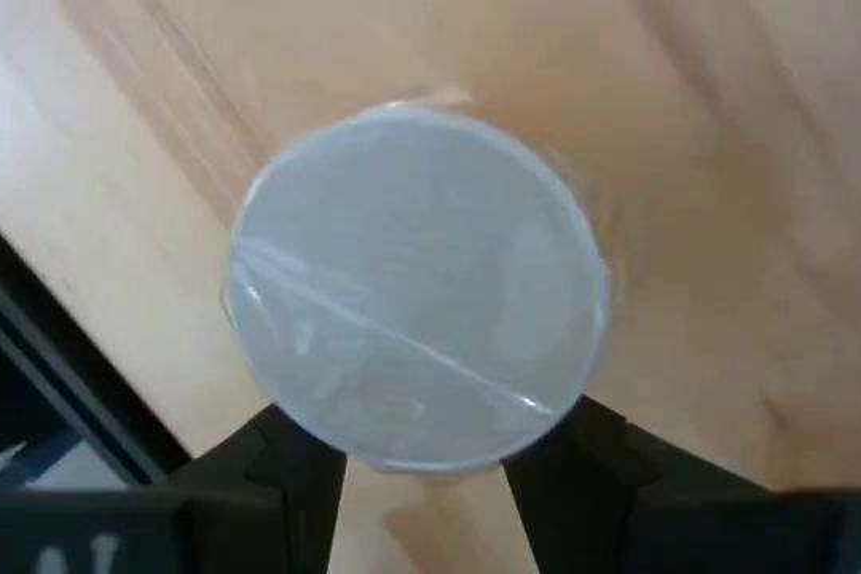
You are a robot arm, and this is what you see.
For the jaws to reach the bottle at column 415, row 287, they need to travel 0.7 cm to the left, 3.6 cm up and 4.2 cm back.
